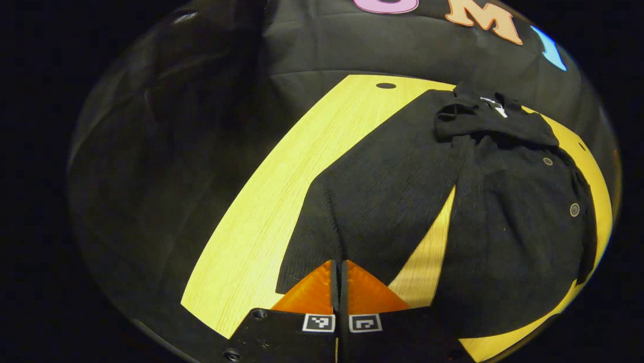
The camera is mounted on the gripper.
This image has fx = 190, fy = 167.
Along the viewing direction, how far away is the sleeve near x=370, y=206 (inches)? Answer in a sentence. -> In camera coordinates, the sleeve near x=370, y=206 has a depth of 6 in.
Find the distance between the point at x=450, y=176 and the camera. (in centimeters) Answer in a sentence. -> Measured from the camera, the point at x=450, y=176 is 16 cm away.
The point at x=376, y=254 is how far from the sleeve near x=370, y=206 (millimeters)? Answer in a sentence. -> Measured in 3D, the distance from the sleeve near x=370, y=206 to the point at x=376, y=254 is 48 mm.
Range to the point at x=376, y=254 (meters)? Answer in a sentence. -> From the lens, the point at x=376, y=254 is about 0.13 m away.
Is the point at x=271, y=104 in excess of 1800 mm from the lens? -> No.
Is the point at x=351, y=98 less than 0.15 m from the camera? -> No.
